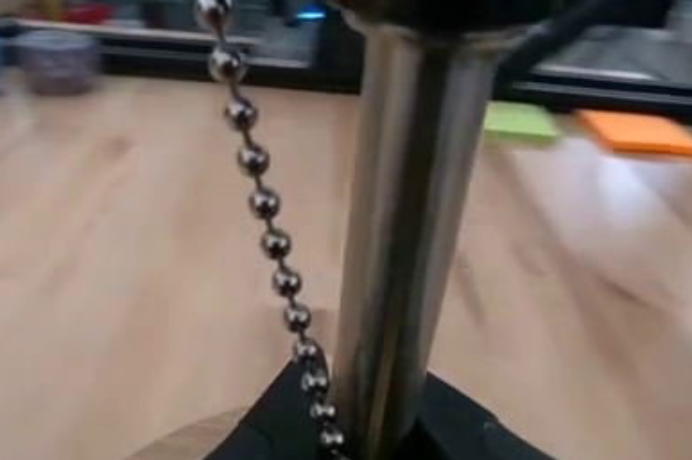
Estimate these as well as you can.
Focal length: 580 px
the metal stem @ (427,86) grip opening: 11mm.
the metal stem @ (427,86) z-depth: 52mm.
